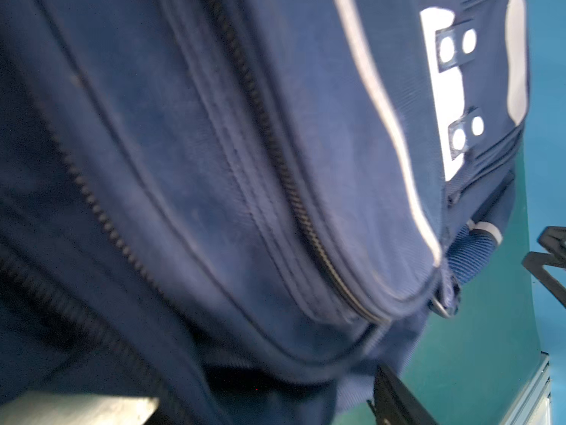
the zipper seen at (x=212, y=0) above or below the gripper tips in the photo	Above
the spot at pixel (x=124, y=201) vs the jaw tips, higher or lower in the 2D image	Higher
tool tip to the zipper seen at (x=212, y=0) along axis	1 cm
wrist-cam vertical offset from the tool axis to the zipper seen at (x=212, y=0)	Up: 10 cm
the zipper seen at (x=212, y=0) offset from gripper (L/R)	Left: 2 cm
